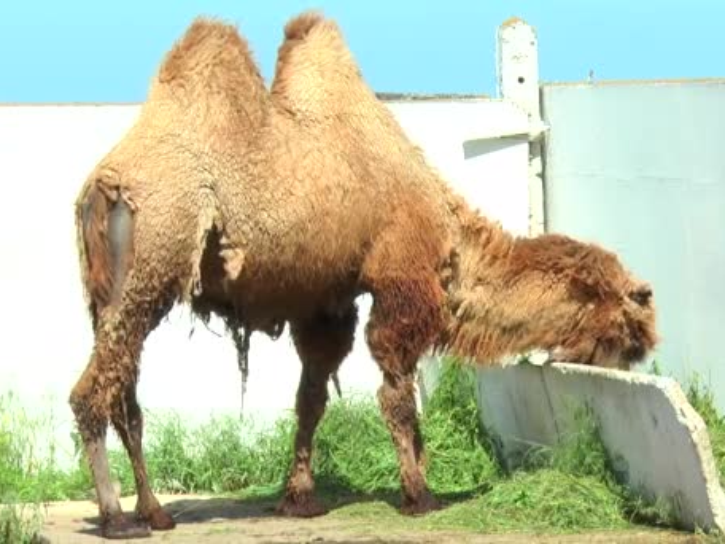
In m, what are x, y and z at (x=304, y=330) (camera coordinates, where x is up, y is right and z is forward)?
(-0.33, -0.33, 11.69)

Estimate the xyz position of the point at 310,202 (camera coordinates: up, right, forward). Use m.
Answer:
(0.36, -0.27, 10.77)

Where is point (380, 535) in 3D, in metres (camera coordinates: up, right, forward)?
(-1.34, 0.09, 10.38)

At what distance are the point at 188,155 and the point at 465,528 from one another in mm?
2389

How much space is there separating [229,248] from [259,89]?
0.94m

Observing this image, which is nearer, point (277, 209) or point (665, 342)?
point (277, 209)

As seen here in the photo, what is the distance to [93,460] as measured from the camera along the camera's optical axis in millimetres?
10598

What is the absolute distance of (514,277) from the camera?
450 inches

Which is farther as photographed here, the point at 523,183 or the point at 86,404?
the point at 523,183

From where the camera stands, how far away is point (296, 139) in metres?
10.9

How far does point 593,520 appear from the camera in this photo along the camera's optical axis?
10292 millimetres

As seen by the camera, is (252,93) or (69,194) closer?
(252,93)

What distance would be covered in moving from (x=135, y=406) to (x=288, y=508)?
1.13 metres

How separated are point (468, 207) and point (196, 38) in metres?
1.80

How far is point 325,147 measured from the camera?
35.9ft

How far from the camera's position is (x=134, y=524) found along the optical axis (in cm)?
1066

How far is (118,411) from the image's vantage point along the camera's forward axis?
419 inches

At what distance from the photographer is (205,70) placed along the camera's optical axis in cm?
1088

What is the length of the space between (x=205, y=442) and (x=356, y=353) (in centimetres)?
123

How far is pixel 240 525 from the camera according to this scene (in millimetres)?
10975

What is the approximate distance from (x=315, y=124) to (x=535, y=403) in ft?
6.91
